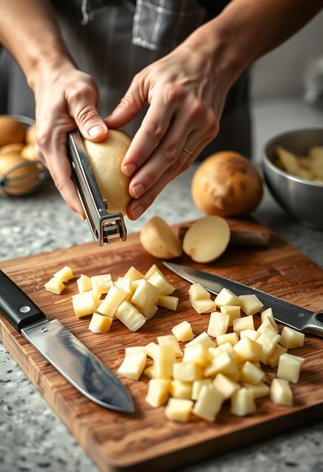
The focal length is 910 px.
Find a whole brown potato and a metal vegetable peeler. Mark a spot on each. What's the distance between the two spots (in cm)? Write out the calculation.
Whole brown potato: at (226, 185), depth ~ 112.6 cm
Metal vegetable peeler: at (93, 196), depth ~ 92.2 cm
Offset across the image ~ 15.2 cm
Depth offset = 112.6 - 92.2 = 20.4 cm
Total distance = sqrt(offset across the image**2 + depth offset**2) = sqrt(15.2**2 + 20.4**2) = 25.4 cm
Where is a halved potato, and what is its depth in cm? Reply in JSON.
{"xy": [207, 239], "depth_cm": 108.2}
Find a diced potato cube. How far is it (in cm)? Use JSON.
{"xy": [208, 403], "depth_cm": 82.7}
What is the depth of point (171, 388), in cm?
85.3
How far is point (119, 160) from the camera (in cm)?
96.0
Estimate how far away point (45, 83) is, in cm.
105.9
